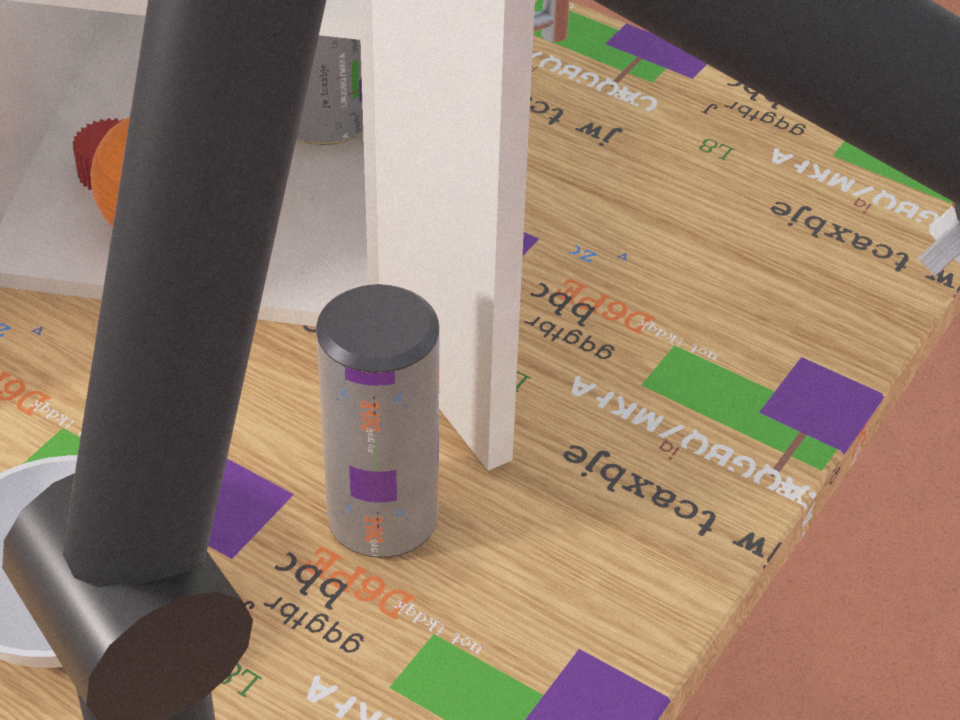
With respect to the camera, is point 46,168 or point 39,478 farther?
point 46,168

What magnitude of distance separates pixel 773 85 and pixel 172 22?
16.8 cm

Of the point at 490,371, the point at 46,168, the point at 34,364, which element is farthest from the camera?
the point at 46,168

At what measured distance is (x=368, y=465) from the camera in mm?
837

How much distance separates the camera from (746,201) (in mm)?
1073

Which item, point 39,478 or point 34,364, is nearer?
point 39,478

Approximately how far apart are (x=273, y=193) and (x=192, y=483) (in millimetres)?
109

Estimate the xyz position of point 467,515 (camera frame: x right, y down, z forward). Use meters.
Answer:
(-0.006, 0.075, 0.908)

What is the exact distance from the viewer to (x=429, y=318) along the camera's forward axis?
0.81m

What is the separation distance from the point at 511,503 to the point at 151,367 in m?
0.37

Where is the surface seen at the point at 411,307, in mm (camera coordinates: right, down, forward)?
(-30, -23, 815)

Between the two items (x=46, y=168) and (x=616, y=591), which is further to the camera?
(x=46, y=168)

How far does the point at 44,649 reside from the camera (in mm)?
843

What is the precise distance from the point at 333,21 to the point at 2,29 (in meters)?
0.24

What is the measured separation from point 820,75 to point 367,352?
314mm

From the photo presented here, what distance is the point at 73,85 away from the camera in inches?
44.00

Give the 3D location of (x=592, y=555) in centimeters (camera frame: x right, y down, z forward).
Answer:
(5.3, 9.2, 89.3)

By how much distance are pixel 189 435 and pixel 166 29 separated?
0.14 m

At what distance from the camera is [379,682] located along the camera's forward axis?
0.84m

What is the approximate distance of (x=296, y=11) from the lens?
0.50 metres

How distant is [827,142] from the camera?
1.11 metres

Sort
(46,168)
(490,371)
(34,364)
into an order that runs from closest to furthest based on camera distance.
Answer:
(490,371)
(34,364)
(46,168)

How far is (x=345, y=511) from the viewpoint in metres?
0.87
